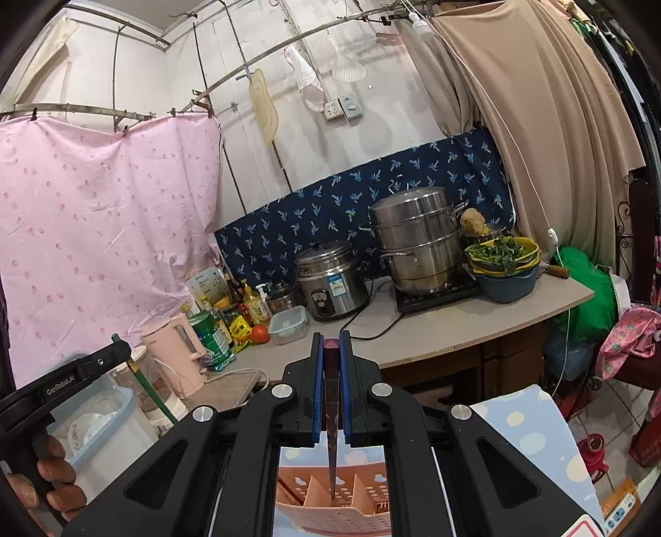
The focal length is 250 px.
I'd like the distance from the camera to the point at column 242, row 374.
1) 221.2 centimetres
2) 128.4 centimetres
3) 74.5 centimetres
4) 43.3 centimetres
3
how far away is the point at column 195, row 206 from the camera in this shot
1) 186.9 centimetres
2) 108.6 centimetres
2
What's the distance from my viewpoint to the point at column 180, row 196?
1) 99.8 centimetres
2) 204.6 centimetres
3) 419.7 centimetres
1
how much deeper in the frame is the point at column 209, row 389 than the point at column 184, row 407
1) 28.2 centimetres
2) 11.4 centimetres
3) 17.9 centimetres
4) 7.3 centimetres
2
Could you estimate how far the point at column 328, row 123 is from the camera?
1) 56.9 centimetres
2) 214.7 centimetres
3) 110.5 centimetres
4) 417.1 centimetres
3
